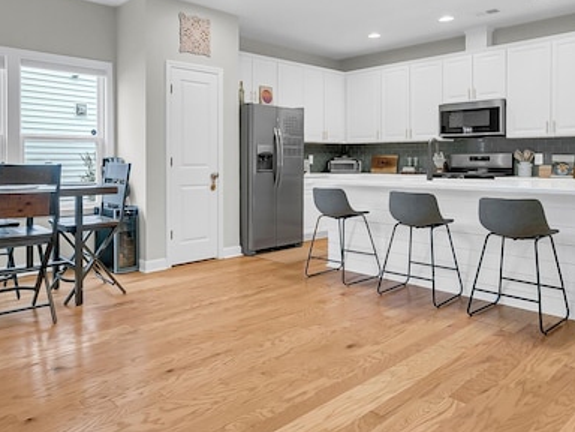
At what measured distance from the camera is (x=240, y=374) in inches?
98.5

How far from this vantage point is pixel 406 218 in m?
3.86

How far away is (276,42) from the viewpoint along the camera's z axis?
21.6 ft

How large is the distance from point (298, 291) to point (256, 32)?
11.6ft

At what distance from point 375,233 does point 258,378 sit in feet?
7.93

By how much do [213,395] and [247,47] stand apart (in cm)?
506

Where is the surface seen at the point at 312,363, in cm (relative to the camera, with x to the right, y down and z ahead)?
(12, 77, 265)

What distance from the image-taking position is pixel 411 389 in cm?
242

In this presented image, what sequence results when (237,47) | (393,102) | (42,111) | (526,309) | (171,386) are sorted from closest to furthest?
(171,386) → (526,309) → (42,111) → (237,47) → (393,102)

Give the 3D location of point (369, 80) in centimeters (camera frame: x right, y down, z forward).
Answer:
(116, -198, 707)

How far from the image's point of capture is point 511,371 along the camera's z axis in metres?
2.67

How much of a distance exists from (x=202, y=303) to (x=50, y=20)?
3.07 metres

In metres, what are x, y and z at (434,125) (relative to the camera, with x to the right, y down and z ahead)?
(1.88, -1.19, 6.45)

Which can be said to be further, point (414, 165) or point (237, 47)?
point (414, 165)

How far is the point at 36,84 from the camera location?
4.32 meters

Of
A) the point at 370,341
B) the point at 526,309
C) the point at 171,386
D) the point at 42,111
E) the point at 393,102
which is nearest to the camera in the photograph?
the point at 171,386

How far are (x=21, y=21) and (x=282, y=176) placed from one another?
10.4 feet

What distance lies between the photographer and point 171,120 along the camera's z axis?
15.6 ft

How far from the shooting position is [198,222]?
5.12m

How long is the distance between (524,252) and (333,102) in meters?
4.13

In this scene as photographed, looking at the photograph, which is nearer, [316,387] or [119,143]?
[316,387]

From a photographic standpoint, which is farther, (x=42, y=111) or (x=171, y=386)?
(x=42, y=111)

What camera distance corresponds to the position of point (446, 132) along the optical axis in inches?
246
